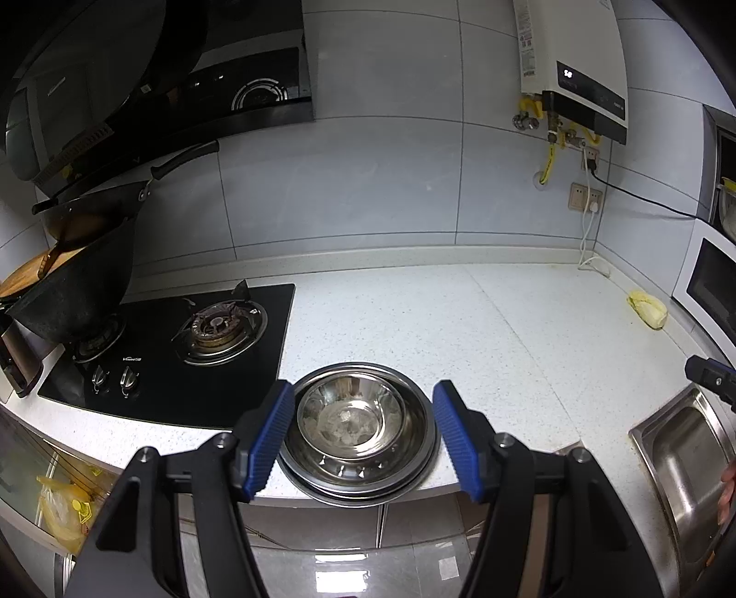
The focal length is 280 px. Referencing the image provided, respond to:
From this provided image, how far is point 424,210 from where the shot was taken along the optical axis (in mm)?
652

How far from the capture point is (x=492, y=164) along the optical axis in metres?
0.588

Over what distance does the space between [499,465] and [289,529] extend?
1.088m

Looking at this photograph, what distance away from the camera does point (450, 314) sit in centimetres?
53.8

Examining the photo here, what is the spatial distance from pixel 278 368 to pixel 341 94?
0.562 metres

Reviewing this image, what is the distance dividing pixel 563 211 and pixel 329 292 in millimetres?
722

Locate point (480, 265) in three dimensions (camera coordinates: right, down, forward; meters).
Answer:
(0.311, -0.120, 0.709)

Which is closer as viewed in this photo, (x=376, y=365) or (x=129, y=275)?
(x=376, y=365)

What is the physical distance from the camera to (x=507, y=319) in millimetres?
517

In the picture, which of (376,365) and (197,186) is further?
(197,186)

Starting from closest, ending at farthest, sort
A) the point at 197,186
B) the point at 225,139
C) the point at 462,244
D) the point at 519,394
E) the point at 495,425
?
the point at 495,425
the point at 519,394
the point at 225,139
the point at 197,186
the point at 462,244

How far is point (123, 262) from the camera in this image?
1.496 ft

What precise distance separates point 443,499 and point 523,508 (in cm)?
107.7

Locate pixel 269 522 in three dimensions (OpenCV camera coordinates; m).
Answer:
(-0.353, 0.792, 0.803)

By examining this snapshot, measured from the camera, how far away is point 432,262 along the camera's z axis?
2.341 ft

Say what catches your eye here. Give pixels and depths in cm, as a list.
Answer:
- shiny steel bowl [352,413]: 35.0 cm
- black hob [175,349]: 46.0 cm

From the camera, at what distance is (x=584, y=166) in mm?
571

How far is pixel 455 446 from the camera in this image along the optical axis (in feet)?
0.286
